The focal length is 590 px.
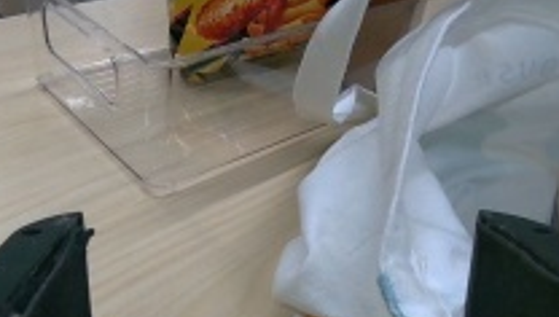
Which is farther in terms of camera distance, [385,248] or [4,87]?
[4,87]

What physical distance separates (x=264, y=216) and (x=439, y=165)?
0.10 metres

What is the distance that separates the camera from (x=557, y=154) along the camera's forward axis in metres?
0.32

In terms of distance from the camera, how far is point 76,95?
1.242ft

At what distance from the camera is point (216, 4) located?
0.38m

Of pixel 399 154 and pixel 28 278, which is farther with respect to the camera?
pixel 399 154

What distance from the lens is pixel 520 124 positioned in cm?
31.9

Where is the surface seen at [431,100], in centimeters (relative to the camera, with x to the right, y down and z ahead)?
(6.8, -2.6, 27.5)

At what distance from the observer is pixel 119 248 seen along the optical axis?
0.27 metres

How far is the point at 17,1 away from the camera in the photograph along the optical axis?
1791 millimetres

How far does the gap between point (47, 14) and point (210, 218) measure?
0.15 meters

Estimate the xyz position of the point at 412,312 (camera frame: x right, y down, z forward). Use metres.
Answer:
(0.032, 0.038, 0.142)

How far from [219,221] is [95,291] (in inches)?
3.01

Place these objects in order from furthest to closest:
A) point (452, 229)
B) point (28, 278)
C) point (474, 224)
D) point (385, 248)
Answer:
point (474, 224) → point (452, 229) → point (385, 248) → point (28, 278)

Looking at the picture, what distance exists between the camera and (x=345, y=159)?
0.24 metres

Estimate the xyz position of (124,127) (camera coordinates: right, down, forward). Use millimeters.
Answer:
(-95, -19, 356)

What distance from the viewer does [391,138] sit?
0.19 m

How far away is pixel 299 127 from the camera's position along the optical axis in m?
0.39

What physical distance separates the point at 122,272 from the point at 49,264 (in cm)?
19.7

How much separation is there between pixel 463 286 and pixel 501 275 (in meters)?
0.08

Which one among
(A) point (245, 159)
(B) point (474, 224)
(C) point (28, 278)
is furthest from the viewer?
(A) point (245, 159)

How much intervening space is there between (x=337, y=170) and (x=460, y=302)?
0.08 m
